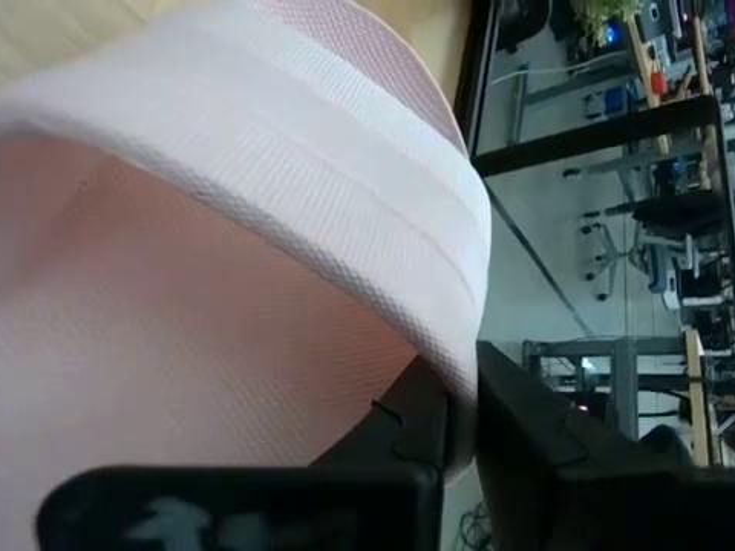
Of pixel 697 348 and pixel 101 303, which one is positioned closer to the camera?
pixel 101 303

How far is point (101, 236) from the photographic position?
12.4cm

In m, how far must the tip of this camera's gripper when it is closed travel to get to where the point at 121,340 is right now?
0.080

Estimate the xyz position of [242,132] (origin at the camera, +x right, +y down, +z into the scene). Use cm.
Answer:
(-2.0, -2.3, 8.2)

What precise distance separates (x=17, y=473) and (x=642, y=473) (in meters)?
0.124

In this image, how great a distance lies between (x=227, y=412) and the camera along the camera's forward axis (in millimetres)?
127

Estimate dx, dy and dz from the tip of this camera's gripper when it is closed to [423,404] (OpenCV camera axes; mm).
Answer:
(-11, 0, -34)

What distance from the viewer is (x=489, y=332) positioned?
2409 millimetres

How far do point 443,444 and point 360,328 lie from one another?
6.6 cm

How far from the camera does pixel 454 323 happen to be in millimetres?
88

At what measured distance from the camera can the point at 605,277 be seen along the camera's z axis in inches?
167.17

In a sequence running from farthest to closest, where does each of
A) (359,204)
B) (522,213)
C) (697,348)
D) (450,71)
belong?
1. (522,213)
2. (697,348)
3. (450,71)
4. (359,204)

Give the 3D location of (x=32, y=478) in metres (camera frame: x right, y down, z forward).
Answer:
(-0.072, 0.044, 0.112)

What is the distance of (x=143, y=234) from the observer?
12.8 cm

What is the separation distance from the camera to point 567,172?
375.1 cm

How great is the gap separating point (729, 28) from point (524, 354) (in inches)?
112.68

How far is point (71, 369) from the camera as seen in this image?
0.118m

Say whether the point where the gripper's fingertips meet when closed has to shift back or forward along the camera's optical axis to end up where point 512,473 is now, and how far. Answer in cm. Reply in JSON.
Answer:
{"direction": "back", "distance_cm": 3.7}

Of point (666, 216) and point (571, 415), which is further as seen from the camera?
point (666, 216)

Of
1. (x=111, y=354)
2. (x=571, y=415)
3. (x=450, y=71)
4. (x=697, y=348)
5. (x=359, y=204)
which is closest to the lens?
(x=571, y=415)

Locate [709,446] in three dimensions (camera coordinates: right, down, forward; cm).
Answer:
(146.1, 72.9, 198.2)

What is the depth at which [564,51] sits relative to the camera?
3.194 m

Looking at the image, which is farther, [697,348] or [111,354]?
[697,348]

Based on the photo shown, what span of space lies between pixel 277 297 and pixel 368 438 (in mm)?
75

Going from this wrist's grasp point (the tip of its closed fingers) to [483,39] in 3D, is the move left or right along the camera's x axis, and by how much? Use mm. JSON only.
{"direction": "right", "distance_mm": 82}

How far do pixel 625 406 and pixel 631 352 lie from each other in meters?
0.287

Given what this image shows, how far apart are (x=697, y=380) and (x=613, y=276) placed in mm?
2304
